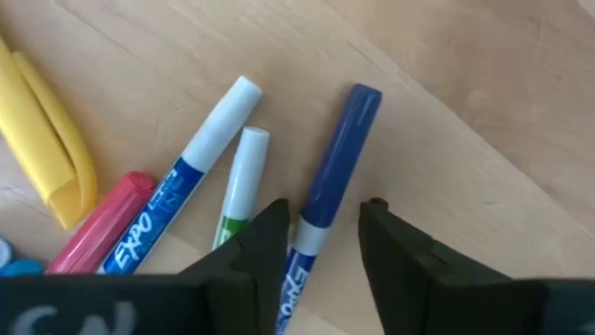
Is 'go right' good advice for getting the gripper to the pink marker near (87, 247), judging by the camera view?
No.
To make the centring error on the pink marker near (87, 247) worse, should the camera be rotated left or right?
Right.
